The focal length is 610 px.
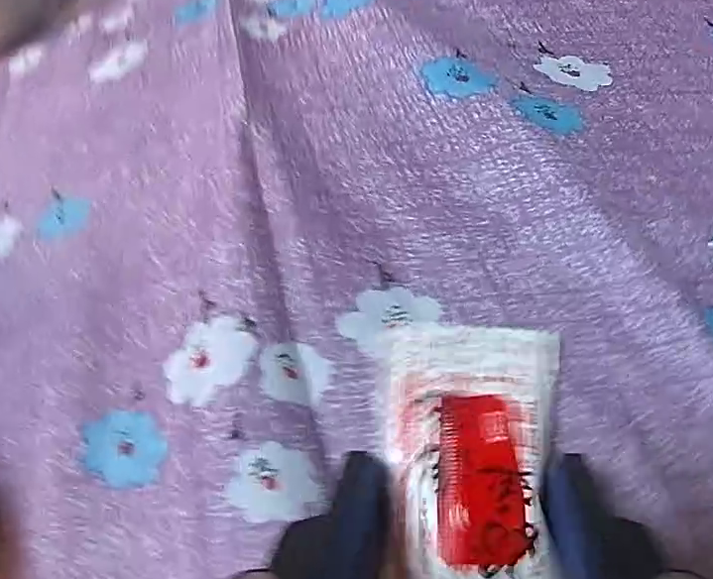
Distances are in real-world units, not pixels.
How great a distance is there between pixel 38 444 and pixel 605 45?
0.778ft

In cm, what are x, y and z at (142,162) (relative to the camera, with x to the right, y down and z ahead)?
(-7.5, -4.3, 19.8)

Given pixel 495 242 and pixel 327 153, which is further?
pixel 327 153

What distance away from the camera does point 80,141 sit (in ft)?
0.696

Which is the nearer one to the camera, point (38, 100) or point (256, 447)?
point (256, 447)

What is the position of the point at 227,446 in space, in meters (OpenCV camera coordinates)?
(-0.030, 0.035, 0.135)

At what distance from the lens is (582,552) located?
0.270ft

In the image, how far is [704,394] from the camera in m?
0.127

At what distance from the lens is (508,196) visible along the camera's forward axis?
168 mm

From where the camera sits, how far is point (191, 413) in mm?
142

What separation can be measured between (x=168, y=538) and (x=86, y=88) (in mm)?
191

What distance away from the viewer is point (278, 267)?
0.162 m

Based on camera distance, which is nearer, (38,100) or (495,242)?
(495,242)

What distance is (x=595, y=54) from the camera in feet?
0.687

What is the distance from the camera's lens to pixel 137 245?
0.177 metres

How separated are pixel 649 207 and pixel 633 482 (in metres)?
0.084

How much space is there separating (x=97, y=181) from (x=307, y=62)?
3.42 inches
